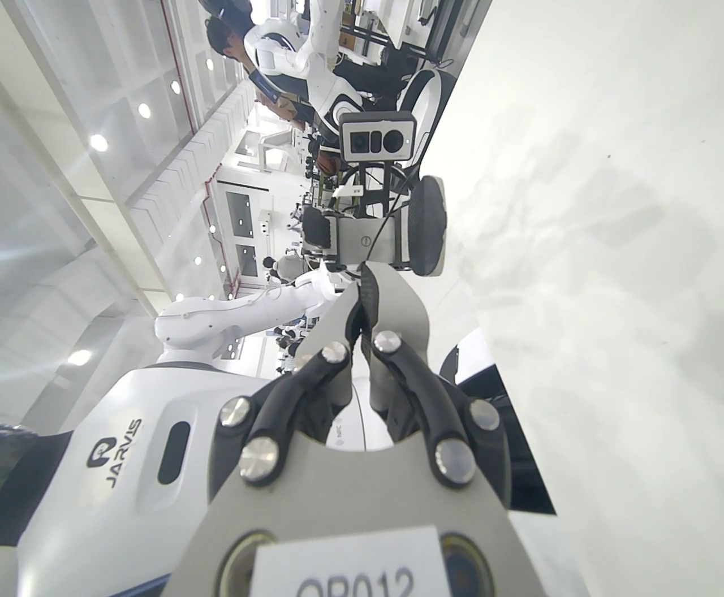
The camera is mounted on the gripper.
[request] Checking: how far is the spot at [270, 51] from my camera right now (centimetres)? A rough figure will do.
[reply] 113 centimetres
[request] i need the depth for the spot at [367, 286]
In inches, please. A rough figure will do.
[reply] 4 inches
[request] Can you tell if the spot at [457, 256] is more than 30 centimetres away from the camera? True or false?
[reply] true
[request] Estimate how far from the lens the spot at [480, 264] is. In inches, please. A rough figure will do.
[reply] 13 inches
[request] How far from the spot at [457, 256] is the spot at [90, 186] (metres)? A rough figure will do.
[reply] 4.36 metres
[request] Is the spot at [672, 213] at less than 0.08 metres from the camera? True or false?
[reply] false
